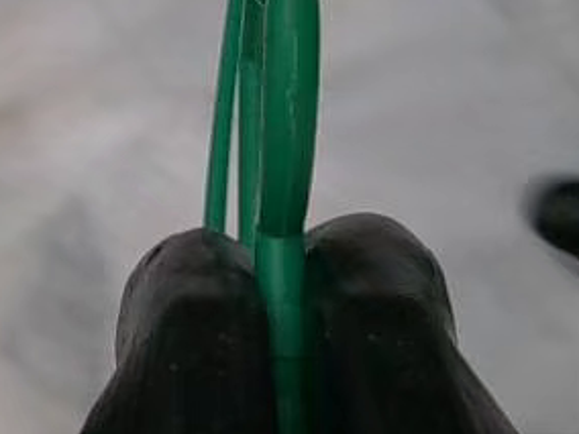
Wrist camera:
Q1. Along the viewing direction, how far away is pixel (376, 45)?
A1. Around 86.3 cm.

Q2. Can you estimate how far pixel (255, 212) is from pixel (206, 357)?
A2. Around 2.2 cm.

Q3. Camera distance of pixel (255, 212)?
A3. Around 8.5 cm.

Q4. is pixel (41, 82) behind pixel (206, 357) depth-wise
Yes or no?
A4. Yes.

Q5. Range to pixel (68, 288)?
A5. Around 83.8 cm.

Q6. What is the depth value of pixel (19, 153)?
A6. Around 87.7 cm.

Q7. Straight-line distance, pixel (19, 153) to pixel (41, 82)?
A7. Around 8.4 cm.

